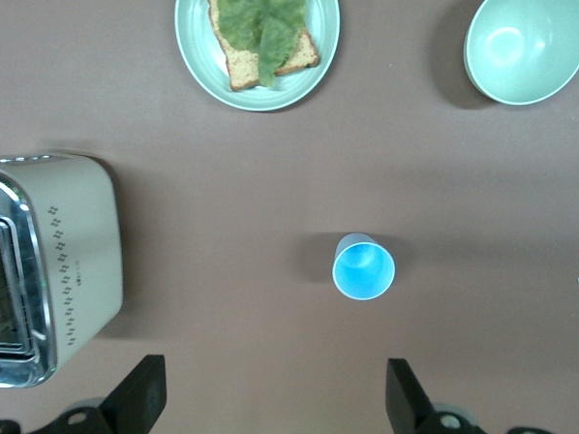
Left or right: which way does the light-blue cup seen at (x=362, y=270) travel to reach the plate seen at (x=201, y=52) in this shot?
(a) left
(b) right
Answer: (a)
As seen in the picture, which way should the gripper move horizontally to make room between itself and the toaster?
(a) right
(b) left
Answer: (a)
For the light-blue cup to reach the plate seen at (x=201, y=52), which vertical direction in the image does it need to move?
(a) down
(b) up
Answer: (b)
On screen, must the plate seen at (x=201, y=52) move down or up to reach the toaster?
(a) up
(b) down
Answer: (b)
